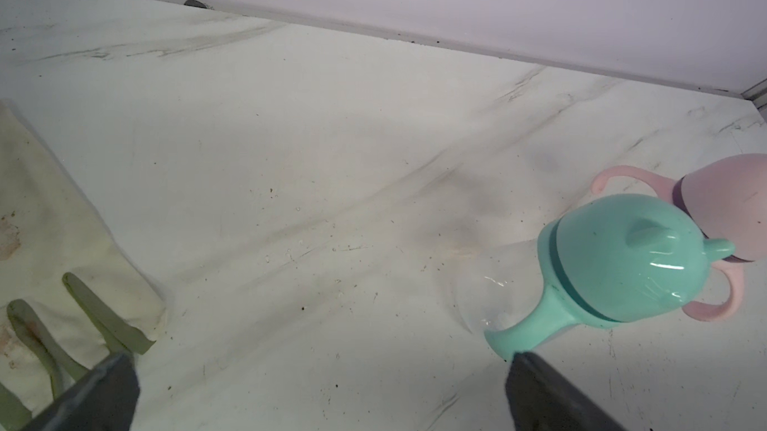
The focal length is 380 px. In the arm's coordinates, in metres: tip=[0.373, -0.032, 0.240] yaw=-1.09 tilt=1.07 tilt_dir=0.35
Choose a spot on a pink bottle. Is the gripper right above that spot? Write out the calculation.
Pink bottle: at (756, 199)
Spot straight below the gripper: (262, 410)
Offset right in the picture: about 0.307 m
Offset up in the picture: about 0.107 m
Picture right, in the arm's axes = (cos(yaw), sin(yaw)) = (cos(-1.09), sin(-1.09)) = (0.462, -0.887)
Picture up, in the arm's axes = (-sin(yaw), cos(yaw)) = (0.887, 0.462)
Move = offset right * picture right + offset up * picture up = 0.307 * (0.462, -0.887) + 0.107 * (0.887, 0.462) = (0.237, -0.223) m
New position = tip + move = (0.373, -0.032) + (0.237, -0.223) = (0.610, -0.255) m
Distance to move = sqrt(0.237^2 + (-0.223)^2) = 0.325 m
Lined up (within 0.02 m)? 0.325 >= 0.02, so no
